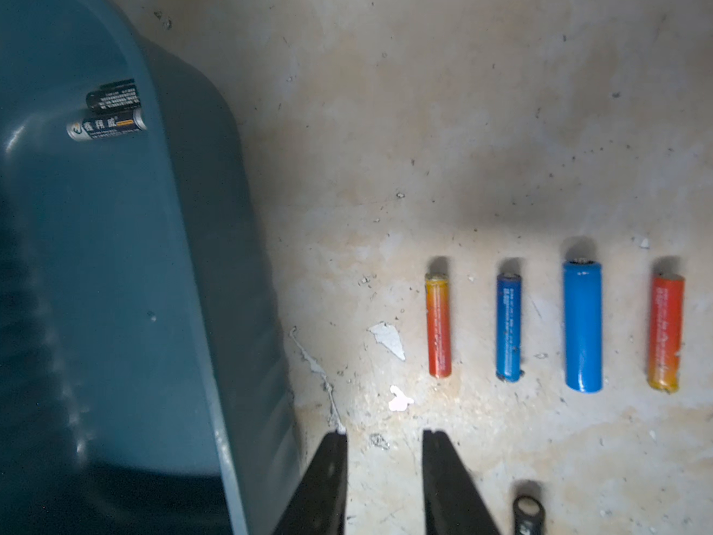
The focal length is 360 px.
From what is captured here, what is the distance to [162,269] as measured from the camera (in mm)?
190

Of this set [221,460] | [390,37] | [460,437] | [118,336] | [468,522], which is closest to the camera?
[468,522]

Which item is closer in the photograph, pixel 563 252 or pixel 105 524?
pixel 563 252

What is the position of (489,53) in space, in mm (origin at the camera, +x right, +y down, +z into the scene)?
(54, -81, 143)

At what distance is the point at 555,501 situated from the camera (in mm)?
170

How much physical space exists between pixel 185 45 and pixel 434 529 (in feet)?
0.652

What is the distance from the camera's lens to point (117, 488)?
0.721 ft

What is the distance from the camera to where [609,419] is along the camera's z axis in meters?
0.159

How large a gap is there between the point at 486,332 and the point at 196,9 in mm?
191

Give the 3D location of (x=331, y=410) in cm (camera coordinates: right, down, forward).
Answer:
(-1.2, 6.6, 18.7)

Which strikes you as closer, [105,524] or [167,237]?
[167,237]

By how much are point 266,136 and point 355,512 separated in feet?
0.594

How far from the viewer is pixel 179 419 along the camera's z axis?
20.5 centimetres

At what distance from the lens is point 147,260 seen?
0.627 ft

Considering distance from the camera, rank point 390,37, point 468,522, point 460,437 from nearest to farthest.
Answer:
point 468,522 → point 390,37 → point 460,437

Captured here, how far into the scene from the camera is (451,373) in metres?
0.170

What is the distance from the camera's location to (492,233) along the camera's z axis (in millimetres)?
155

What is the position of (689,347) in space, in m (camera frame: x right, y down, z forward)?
(0.136, 0.030, 0.147)

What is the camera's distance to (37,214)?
0.201 meters

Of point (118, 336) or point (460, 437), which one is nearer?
point (460, 437)

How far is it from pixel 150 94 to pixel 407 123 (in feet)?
0.315

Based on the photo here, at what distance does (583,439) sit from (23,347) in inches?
11.18

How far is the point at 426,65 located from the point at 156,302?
0.170 meters
